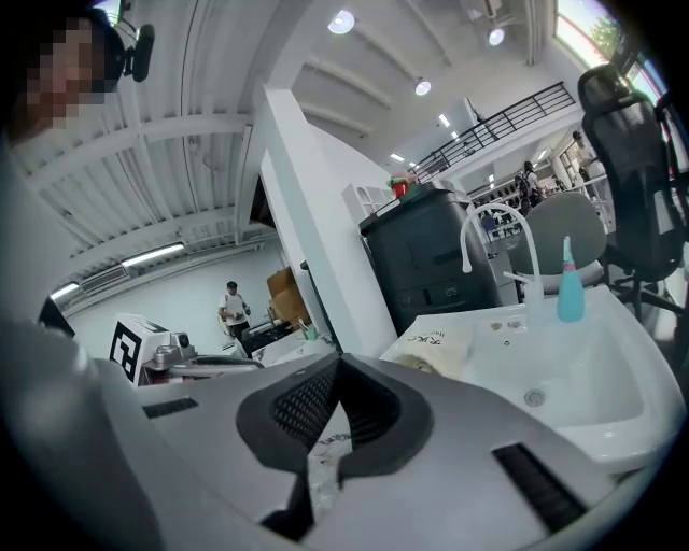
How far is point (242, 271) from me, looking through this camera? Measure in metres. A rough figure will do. 3.8m
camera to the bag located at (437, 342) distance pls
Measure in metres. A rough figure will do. 0.4m
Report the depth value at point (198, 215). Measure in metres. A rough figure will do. 2.2m
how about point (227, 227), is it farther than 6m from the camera no
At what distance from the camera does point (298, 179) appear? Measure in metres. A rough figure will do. 0.7m
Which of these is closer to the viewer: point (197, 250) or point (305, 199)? point (305, 199)
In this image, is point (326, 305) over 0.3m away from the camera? yes
